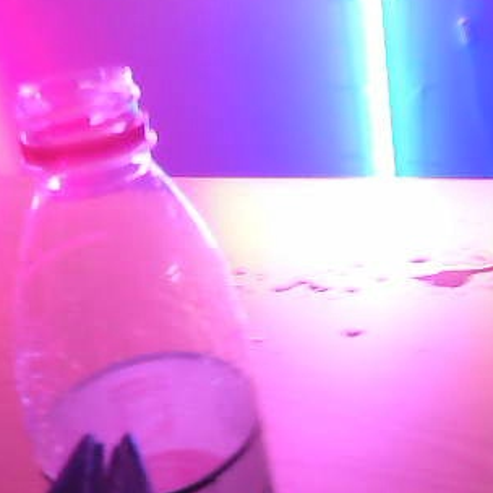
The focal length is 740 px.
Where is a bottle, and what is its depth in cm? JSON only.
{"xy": [127, 312], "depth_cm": 18.1}
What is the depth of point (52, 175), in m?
0.18
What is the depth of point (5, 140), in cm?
258.0
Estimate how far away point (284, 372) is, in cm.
44.2
